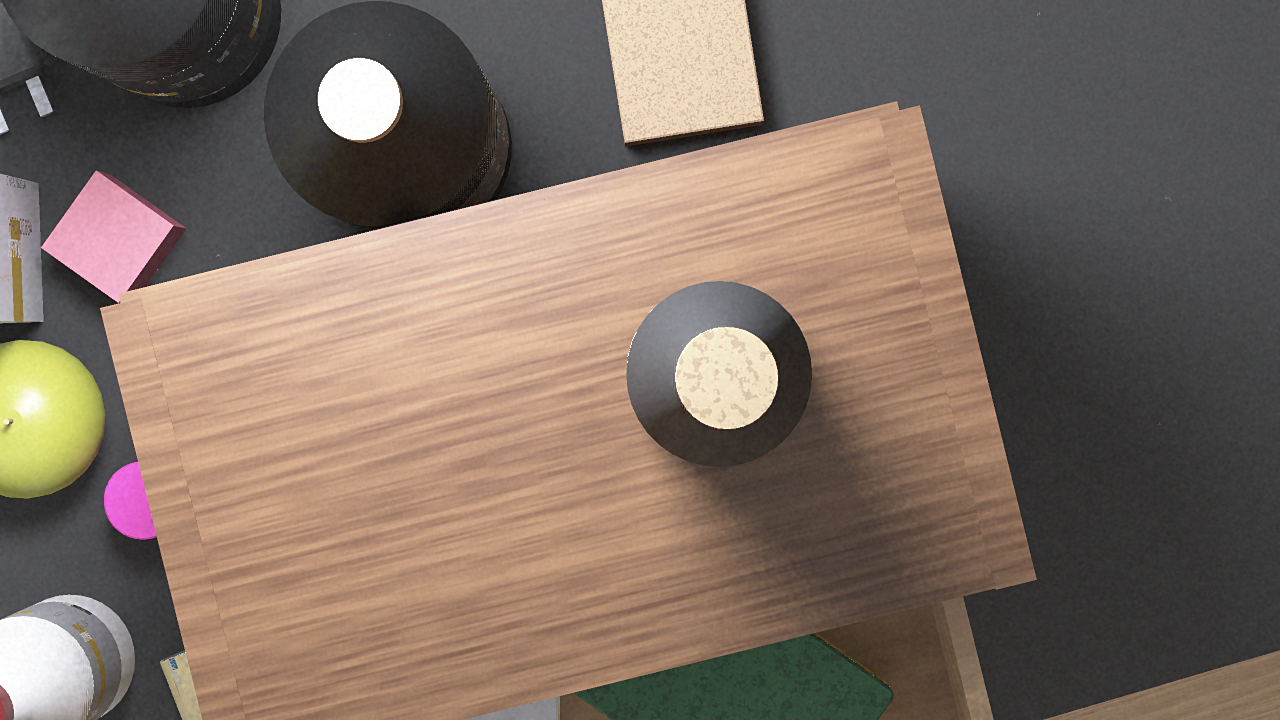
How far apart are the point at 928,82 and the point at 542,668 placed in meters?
0.432

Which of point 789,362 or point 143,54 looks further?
point 143,54

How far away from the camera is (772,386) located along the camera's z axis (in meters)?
0.961

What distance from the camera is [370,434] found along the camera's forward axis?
1192 millimetres

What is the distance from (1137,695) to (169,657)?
91.5 centimetres

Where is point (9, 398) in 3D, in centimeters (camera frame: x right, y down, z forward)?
(-27.9, 1.7, 144.5)

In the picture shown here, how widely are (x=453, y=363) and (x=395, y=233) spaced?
0.170 ft

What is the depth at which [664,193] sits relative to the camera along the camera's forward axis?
119.1cm

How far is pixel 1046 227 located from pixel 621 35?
21.6 cm

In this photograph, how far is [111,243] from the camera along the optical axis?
4.812 feet

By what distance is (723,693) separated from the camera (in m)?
1.263

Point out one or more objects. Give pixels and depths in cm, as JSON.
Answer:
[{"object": "block", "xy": [113, 236], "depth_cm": 146.7}]

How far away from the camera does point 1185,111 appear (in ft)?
4.951

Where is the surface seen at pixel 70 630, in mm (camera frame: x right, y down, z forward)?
(-244, 116, 1402)

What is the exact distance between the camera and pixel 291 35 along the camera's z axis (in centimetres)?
150.9

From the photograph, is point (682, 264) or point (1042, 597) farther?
point (1042, 597)

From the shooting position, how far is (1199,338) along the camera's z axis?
151.0 centimetres

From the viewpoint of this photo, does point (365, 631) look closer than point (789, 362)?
No
